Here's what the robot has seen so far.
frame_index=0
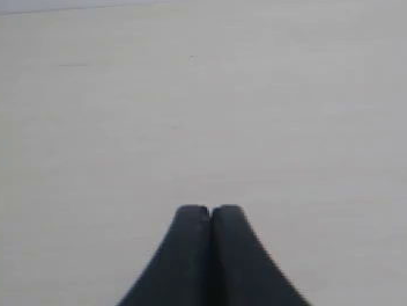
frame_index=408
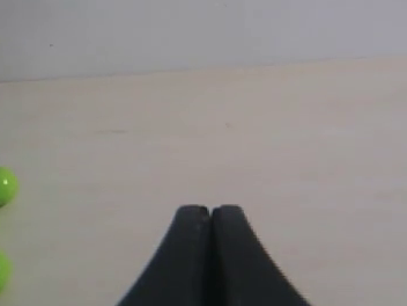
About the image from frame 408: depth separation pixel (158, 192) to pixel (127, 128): 93 mm
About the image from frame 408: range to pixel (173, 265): 93 mm
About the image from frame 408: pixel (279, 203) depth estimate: 465 mm
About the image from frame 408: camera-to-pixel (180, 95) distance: 633 mm
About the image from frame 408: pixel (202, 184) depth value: 490 mm
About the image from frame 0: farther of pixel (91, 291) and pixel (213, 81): pixel (213, 81)
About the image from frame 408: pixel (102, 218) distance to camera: 459 mm
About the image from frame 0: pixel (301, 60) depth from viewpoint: 542 mm
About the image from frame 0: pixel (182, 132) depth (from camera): 457 mm
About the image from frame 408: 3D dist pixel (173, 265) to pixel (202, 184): 398 mm
